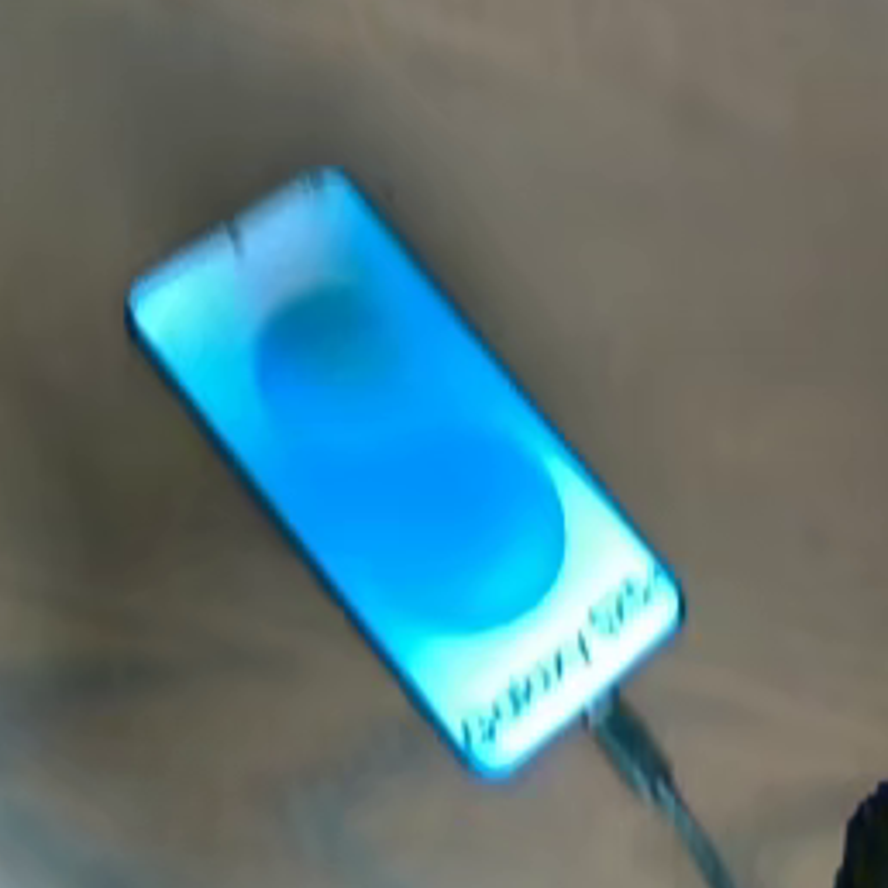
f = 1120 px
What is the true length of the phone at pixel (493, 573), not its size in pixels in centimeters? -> 15.6
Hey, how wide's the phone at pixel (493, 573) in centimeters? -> 7.1
